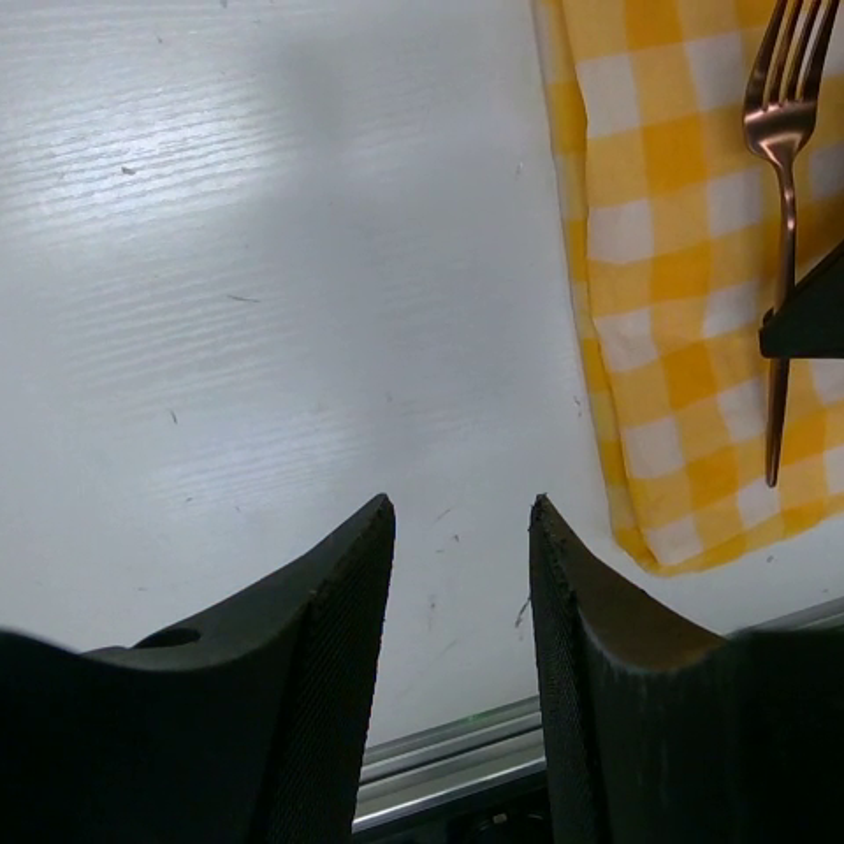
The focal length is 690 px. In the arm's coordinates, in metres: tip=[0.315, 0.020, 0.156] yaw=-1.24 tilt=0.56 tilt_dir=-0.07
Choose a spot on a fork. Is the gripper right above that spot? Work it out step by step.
Fork: at (779, 104)
Going straight down, the gripper lands at: (388, 342)
Error right in the image ≈ 0.140 m
Error up in the image ≈ 0.089 m
Image right, in the arm's axes = (cos(yaw), sin(yaw)) = (cos(-1.24), sin(-1.24)) = (0.325, -0.946)
Image up, in the arm's axes = (-sin(yaw), cos(yaw)) = (0.946, 0.325)
Move = error right * image right + error up * image up = 0.140 * (0.325, -0.946) + 0.089 * (0.946, 0.325) = (0.130, -0.104) m
Goal = tip + move = (0.315, 0.020) + (0.130, -0.104) = (0.445, -0.084) m
Distance to move = sqrt(0.130^2 + (-0.104)^2) = 0.166 m
Lined up (within 0.02 m)? 0.166 >= 0.02, so no
